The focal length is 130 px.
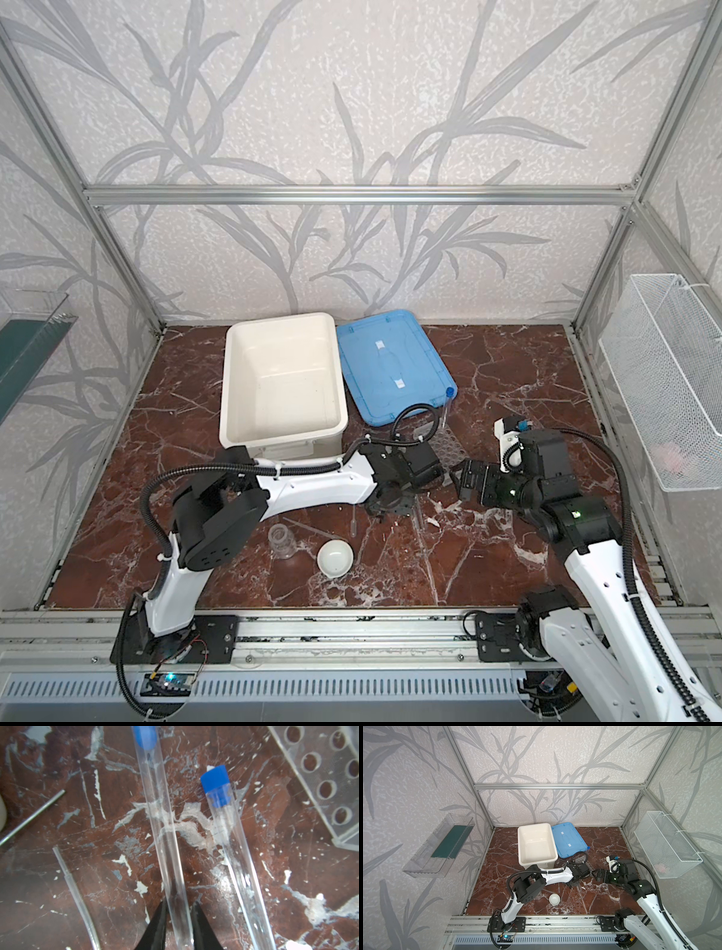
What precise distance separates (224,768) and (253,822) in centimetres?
4.0

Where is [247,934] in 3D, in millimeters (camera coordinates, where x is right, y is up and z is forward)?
(54, -71, 98)

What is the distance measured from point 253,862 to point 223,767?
6.4 centimetres

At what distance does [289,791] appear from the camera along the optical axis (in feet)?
0.28

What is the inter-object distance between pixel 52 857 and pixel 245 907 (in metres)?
0.15

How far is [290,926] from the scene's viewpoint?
9.6 cm

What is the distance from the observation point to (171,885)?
0.10m

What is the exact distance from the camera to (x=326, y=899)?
0.09 m

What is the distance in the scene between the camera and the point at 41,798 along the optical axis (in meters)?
0.09

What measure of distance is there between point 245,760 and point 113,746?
8.8 centimetres

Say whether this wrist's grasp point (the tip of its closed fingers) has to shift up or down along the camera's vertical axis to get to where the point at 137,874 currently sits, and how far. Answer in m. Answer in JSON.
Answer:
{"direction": "up", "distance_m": 0.025}

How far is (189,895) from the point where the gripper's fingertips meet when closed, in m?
0.01

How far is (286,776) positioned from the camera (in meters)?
0.08

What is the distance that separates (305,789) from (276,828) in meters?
0.03

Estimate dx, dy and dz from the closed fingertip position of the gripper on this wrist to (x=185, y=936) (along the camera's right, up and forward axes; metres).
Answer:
(0.006, -0.023, 0.006)

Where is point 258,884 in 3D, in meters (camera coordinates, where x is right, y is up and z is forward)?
(0.059, -0.032, 0.093)

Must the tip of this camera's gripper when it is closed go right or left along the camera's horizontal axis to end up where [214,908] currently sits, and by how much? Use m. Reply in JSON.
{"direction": "right", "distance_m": 0.028}

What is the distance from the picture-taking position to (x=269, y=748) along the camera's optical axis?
0.08m

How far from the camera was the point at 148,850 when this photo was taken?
93 millimetres

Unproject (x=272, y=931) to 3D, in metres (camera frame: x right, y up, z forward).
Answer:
(0.073, -0.068, 0.097)

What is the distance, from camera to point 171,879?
9.5 centimetres

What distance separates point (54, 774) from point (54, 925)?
11.1 cm
